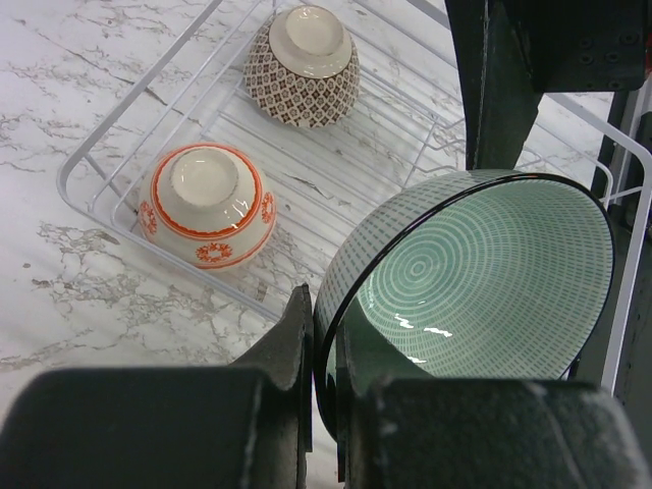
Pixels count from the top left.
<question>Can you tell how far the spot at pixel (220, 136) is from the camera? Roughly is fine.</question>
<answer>Roughly 385 mm.</answer>
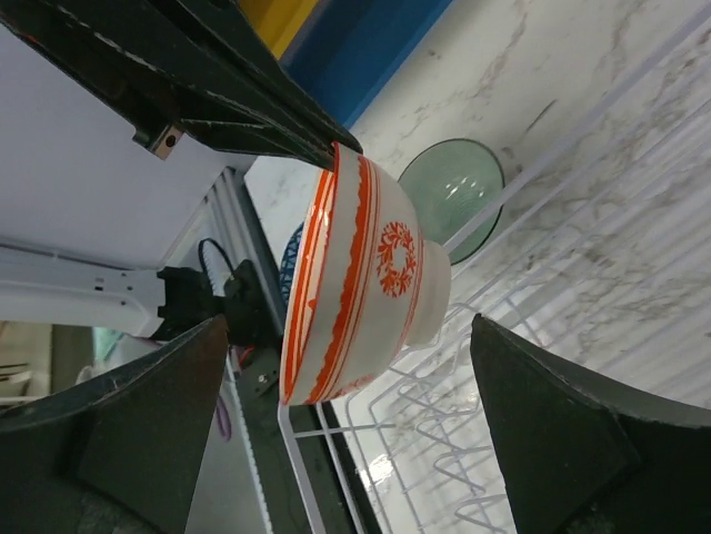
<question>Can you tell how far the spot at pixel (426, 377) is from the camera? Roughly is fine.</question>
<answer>Roughly 405 mm.</answer>
